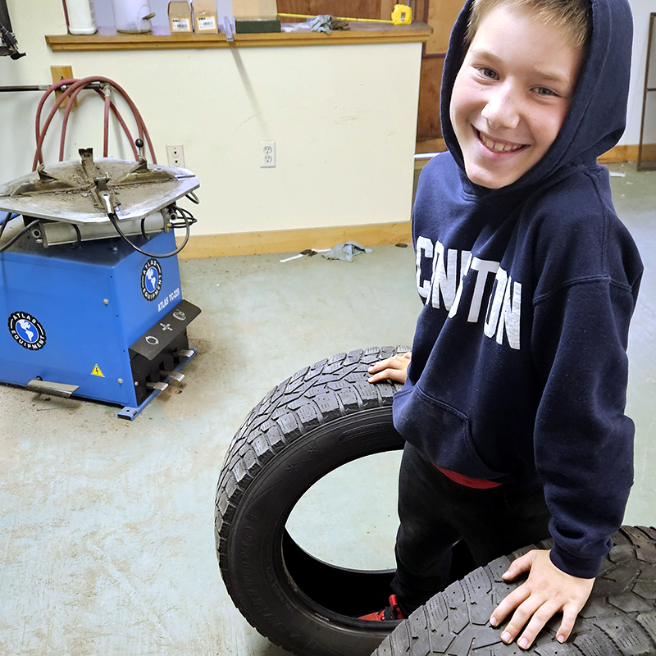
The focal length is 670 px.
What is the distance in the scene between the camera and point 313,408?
1.22 metres

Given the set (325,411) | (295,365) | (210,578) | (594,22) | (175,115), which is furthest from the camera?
(175,115)

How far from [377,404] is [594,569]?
501mm

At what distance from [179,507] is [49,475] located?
0.41 meters

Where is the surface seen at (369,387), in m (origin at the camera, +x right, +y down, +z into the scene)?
(0.08, 0.11, 1.24)

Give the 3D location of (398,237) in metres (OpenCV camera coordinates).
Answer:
(0.36, -0.46, 3.39)

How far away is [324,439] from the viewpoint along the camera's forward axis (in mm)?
1205

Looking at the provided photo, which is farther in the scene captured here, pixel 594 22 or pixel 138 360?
pixel 138 360

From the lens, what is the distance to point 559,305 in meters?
0.74

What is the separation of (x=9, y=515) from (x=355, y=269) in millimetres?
1840

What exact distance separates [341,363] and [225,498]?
0.34m

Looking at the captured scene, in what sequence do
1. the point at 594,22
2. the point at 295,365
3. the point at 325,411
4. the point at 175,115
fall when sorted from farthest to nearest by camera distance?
1. the point at 175,115
2. the point at 295,365
3. the point at 325,411
4. the point at 594,22

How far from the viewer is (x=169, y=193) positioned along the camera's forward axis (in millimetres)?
2068

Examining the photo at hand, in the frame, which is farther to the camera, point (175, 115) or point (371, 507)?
point (175, 115)

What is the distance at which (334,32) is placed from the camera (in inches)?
112

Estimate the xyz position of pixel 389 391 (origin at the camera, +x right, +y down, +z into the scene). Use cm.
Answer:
(11, 12, 123)

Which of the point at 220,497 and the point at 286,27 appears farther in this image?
the point at 286,27

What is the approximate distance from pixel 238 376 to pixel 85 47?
59.8 inches

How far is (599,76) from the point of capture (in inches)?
26.8

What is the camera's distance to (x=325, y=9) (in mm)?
4082

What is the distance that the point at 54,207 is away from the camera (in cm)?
193

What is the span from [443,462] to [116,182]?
157cm

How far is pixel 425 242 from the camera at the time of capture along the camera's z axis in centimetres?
95
